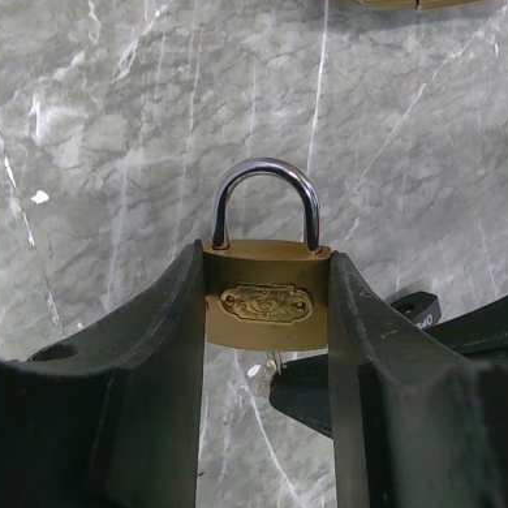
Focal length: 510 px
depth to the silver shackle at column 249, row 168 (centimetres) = 13.8
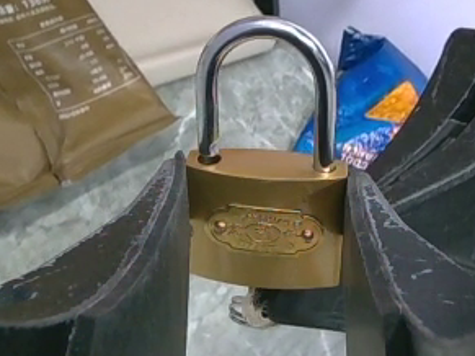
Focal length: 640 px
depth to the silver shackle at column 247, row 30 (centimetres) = 13.6
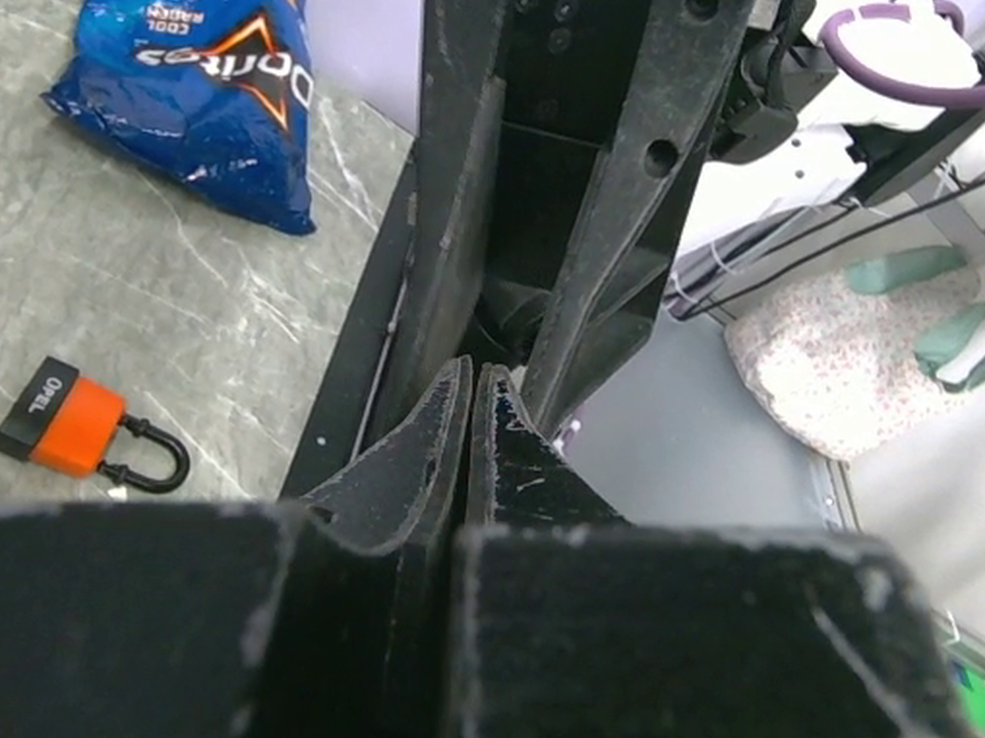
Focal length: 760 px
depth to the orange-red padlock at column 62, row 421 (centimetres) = 33.6
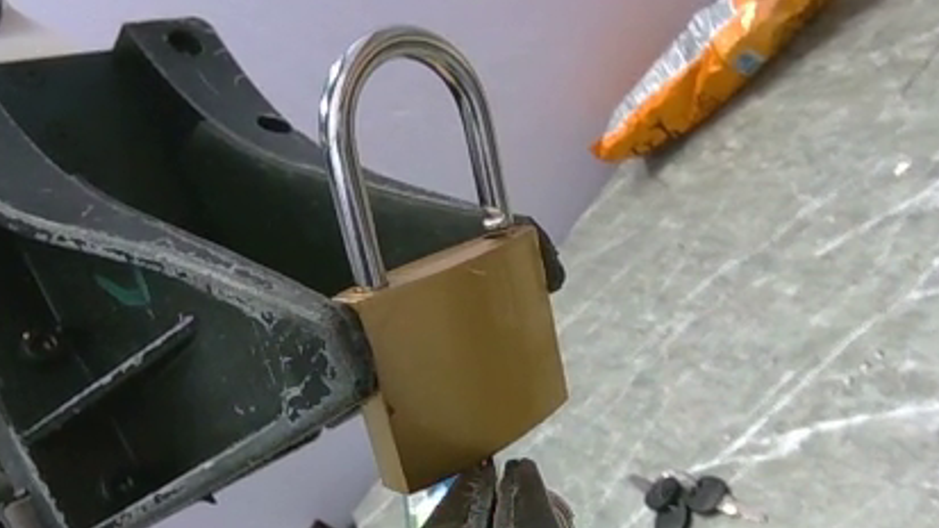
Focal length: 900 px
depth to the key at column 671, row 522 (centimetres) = 48.9
